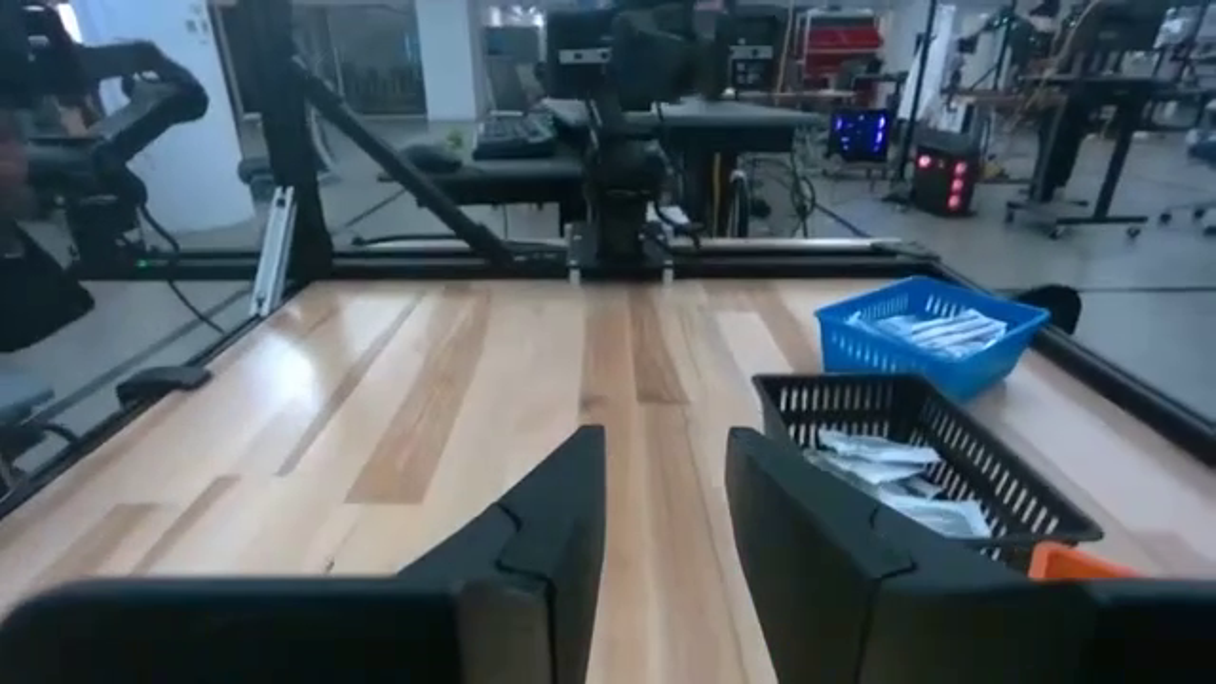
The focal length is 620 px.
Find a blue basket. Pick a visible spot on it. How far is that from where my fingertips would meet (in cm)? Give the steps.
Where the fingertips would meet: at (669, 449), depth ≈ 10.9 cm
Blue basket: at (859, 350), depth ≈ 45.1 cm
Forward = object depth - fingertip depth = 45.1 - 10.9 = 34.2 cm
Right of the fingertips ≈ 17.3 cm
Down from the fingertips ≈ -1.4 cm
Total distance = √(forward² + right² + down²) = √(34.2² + 17.3² + (-1.4)²) = 38.4 cm
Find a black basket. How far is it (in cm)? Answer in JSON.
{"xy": [893, 407], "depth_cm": 39.1}
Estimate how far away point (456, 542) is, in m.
0.07
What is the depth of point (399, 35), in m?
3.68
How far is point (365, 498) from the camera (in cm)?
35.1
